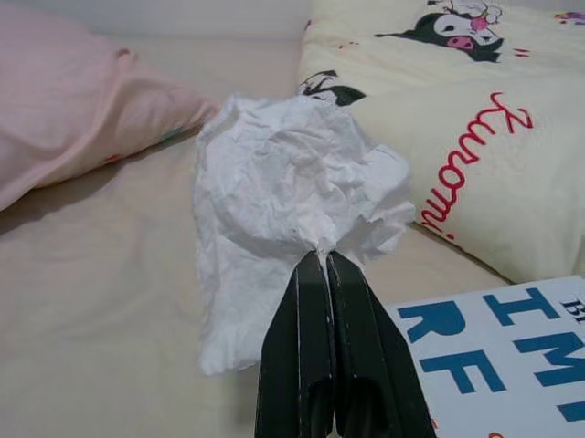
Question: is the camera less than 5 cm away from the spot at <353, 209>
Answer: No

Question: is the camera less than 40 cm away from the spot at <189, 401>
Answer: Yes

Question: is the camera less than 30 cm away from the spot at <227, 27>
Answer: No

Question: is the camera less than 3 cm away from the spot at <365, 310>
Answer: No

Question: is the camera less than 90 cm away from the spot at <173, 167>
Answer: Yes

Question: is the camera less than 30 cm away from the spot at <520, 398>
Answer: Yes

